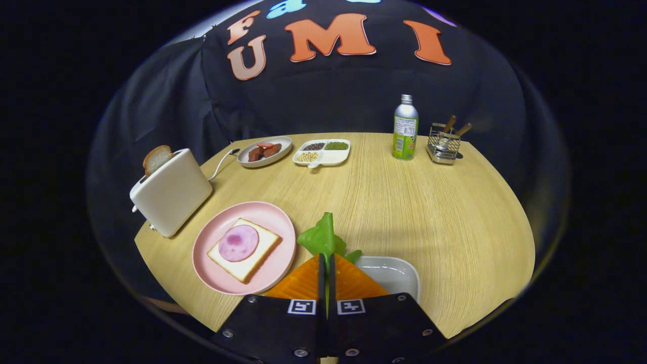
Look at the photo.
how about the pink plate, is it farther than 10 centimetres from the camera -> yes
Which one is deeper in the image, the spot at pixel (226, 84) or the spot at pixel (445, 160)? -> the spot at pixel (226, 84)
Find the green bottle. Give the pixel, then the depth in centimetres. -> (405, 129), 33.8 centimetres
How far back from the lens is the round wooden table at pixel (429, 212)? Answer in centimetres. -> 25.6 centimetres
